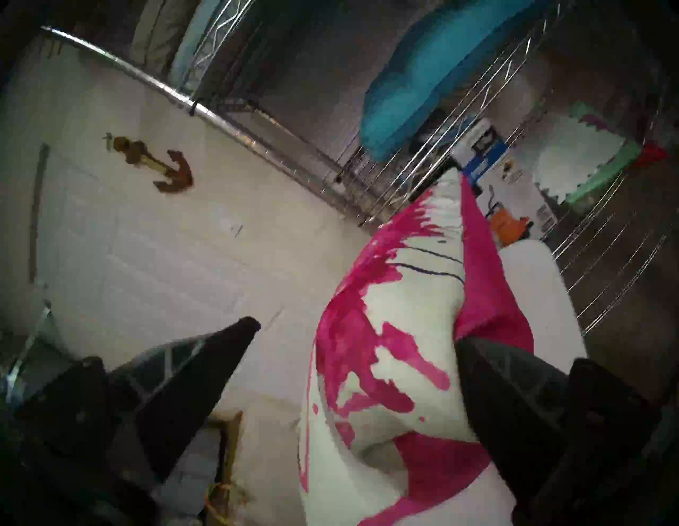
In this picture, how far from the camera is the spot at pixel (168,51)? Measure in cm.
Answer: 33.9 cm
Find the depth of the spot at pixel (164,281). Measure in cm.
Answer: 109.6 cm
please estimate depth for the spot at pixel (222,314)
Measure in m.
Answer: 1.212 m
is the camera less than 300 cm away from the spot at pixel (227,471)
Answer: yes
